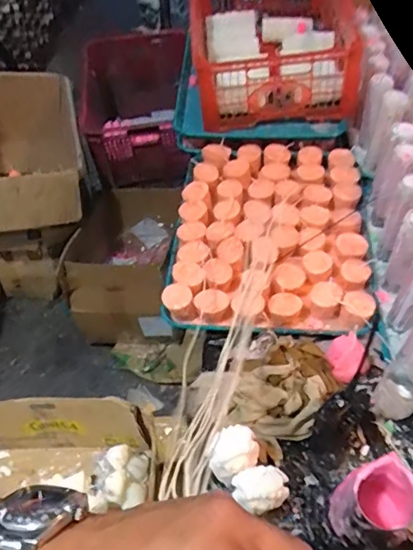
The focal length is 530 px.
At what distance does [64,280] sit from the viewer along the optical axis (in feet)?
5.20

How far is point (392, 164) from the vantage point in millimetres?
923

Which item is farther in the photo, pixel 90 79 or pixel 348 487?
pixel 90 79

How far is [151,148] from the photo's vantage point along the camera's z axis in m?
1.70

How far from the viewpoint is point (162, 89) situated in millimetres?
2077

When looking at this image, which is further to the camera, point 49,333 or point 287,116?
point 49,333

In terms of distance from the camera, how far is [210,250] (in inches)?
36.67

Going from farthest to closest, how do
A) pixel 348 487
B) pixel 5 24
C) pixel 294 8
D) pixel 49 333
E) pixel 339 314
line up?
pixel 5 24 → pixel 49 333 → pixel 294 8 → pixel 339 314 → pixel 348 487

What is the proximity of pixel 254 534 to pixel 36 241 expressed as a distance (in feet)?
5.42

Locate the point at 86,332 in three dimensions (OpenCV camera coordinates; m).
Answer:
(-0.388, 0.192, 1.741)

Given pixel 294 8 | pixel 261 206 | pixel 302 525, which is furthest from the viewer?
pixel 294 8

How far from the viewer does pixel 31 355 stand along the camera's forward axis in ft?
5.83

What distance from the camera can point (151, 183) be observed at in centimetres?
177.5

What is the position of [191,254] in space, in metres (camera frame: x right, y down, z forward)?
(-0.026, -0.034, 0.926)

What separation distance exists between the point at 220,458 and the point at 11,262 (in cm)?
134.8

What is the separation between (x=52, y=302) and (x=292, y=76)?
3.880ft

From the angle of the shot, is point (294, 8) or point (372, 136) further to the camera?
point (294, 8)

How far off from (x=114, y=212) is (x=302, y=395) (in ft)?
4.16

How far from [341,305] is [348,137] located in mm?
461

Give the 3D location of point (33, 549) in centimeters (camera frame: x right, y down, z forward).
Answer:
(-7.9, 12.5, 23.4)

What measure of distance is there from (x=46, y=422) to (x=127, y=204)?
44.16 inches

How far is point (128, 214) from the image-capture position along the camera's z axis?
1877 millimetres

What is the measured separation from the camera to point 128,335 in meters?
1.67
